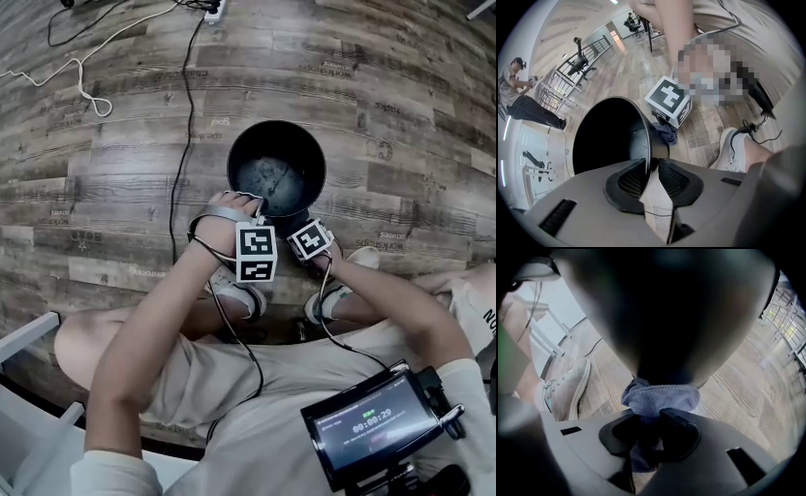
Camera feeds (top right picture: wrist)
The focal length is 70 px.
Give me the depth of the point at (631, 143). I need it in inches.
~8.8 inches

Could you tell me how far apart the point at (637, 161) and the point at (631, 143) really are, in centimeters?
~14.1 centimeters

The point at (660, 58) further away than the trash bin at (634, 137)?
yes

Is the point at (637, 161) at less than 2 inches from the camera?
no

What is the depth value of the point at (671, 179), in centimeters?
~7.0 centimeters

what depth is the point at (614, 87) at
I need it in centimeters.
~61.7 centimeters

